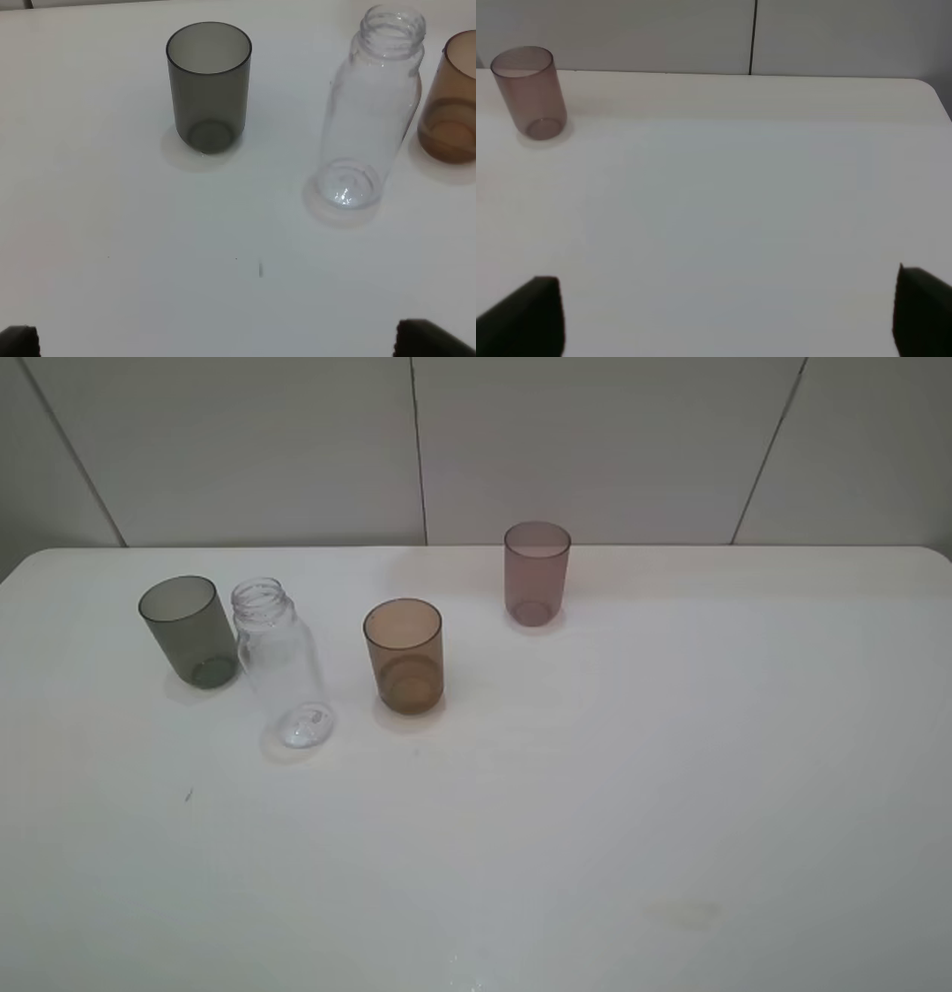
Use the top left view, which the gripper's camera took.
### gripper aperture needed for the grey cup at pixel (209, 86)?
6.3 cm

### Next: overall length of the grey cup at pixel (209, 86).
11.0 cm

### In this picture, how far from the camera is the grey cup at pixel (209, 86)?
41.6 cm

